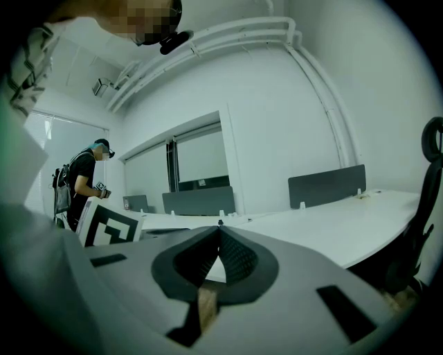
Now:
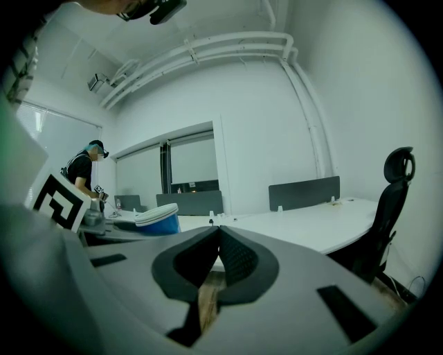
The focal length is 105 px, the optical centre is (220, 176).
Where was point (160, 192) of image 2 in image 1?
[167, 191]
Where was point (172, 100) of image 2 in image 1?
[176, 96]
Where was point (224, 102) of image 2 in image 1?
[230, 91]
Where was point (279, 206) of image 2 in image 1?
[302, 203]
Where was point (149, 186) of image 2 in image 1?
[156, 185]
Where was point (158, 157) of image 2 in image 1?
[164, 155]
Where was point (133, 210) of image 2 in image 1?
[141, 210]
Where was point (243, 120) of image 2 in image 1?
[252, 107]
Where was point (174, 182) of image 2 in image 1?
[181, 180]
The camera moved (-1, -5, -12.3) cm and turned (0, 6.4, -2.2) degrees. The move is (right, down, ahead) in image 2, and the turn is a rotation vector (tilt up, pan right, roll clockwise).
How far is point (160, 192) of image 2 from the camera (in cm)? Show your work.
In image 1: (167, 191)
Lens distortion: too large to triangulate
Depth by eye: about 133.8 cm
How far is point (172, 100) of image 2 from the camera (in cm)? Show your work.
In image 1: (176, 96)
Lens distortion: too large to triangulate
Depth by eye: about 122.2 cm
